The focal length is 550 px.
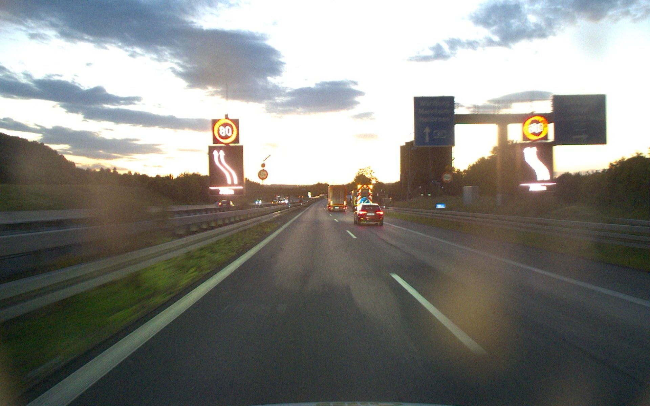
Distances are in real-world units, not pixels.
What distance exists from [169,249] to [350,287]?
358 cm

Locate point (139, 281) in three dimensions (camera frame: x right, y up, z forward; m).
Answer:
(-3.46, -1.41, 9.91)

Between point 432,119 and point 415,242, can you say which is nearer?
point 415,242

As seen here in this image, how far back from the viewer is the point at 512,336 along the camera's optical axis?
6.34m

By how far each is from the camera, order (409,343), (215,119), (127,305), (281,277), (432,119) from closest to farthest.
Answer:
1. (409,343)
2. (127,305)
3. (281,277)
4. (215,119)
5. (432,119)

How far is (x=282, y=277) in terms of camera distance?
37.4 ft

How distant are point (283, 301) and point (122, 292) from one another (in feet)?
8.34

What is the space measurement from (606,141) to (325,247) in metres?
29.4

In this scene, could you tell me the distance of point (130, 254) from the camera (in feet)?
27.0

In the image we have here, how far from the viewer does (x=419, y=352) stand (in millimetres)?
5691

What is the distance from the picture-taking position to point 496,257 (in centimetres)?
1589

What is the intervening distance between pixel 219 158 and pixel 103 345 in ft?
73.1

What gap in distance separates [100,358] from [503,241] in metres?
19.5

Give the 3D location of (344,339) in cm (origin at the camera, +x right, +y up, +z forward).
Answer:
(15, -150, 618)

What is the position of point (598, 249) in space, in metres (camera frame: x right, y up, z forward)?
(8.15, -1.44, 16.64)

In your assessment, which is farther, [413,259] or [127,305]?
[413,259]

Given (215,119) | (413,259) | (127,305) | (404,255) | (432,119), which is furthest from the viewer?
(432,119)

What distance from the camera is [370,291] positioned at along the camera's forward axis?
9.50 m

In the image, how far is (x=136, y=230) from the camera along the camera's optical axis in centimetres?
922

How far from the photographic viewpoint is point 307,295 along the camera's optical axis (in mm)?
9149

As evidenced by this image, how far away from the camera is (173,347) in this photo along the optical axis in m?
5.76

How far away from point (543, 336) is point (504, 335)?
432mm

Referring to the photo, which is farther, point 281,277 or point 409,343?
point 281,277
